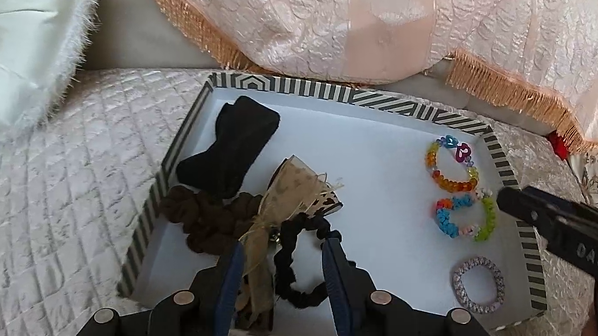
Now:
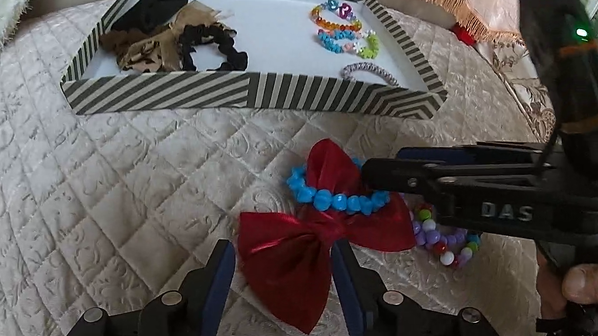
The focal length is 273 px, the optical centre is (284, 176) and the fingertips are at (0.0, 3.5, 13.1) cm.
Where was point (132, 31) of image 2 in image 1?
[205, 201]
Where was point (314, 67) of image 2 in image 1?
[424, 271]
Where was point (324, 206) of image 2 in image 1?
out of view
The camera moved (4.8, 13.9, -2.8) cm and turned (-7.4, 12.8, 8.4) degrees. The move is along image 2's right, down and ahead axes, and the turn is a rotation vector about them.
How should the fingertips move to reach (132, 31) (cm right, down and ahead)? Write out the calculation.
Match in image 1: (205, 201)
Lens distortion: too large to triangulate
Depth by eye ≈ 19.6 cm
Right of the camera ≈ -14.0 cm
Down from the camera ≈ -13.4 cm
From the fingertips = (right, down, depth) − fingertips = (-14.0, -13.4, 19.6) − (0.0, 3.5, 13.1) = (-14.0, -16.9, 6.5) cm
Between the fingers? no
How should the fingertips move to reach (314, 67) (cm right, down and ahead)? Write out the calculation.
Match in image 1: (424, 271)
Lens distortion: too large to triangulate
Depth by eye ≈ 24.5 cm
Right of the camera ≈ 2.9 cm
Down from the camera ≈ -10.5 cm
From the fingertips = (right, down, depth) − fingertips = (2.9, -10.5, 24.5) − (0.0, 3.5, 13.1) = (2.9, -14.0, 11.4) cm
Between the fingers? no
